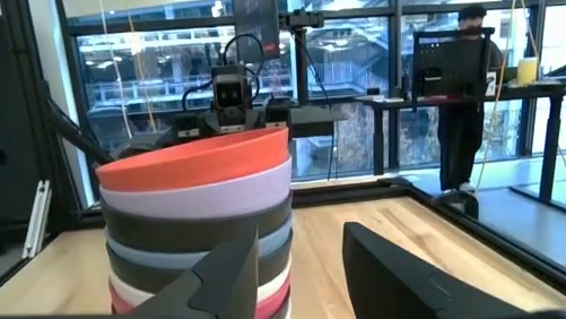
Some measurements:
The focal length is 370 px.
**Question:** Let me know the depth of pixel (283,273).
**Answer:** about 0.274 m

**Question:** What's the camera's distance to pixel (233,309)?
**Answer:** about 0.066 m

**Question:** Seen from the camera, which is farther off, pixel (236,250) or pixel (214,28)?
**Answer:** pixel (214,28)

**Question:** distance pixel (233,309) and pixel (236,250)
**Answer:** about 0.018 m

